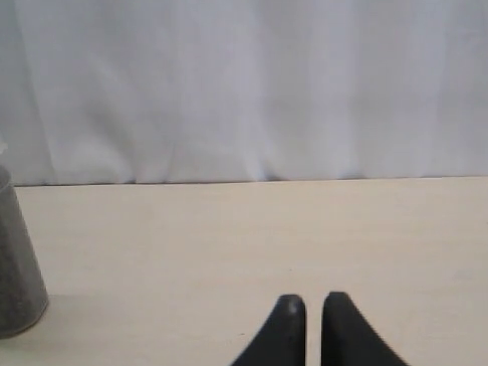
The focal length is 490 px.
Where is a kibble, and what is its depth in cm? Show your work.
Position in the image: (10, 287)
Edge pixels: (12, 185), (12, 335)
Size in pixels = 335 - 185 = 150 px
Physical size ≈ 13.5 cm
Depth = focal length · physical size / size in pixels = 490 · 13.5 / 150 = 44.1 cm
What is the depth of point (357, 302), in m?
0.47
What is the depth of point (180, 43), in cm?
63.4
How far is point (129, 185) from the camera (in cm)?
74.1
